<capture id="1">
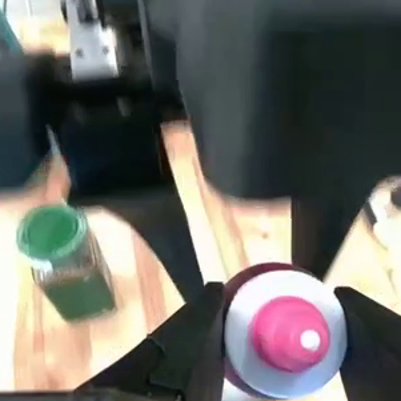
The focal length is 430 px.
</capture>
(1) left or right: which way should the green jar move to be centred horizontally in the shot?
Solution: right
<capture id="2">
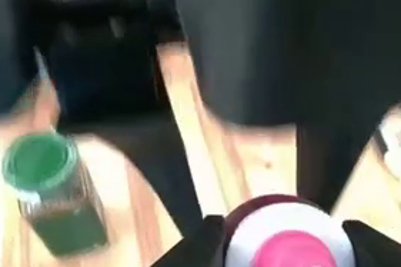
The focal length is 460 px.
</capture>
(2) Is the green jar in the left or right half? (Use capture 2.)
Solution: left
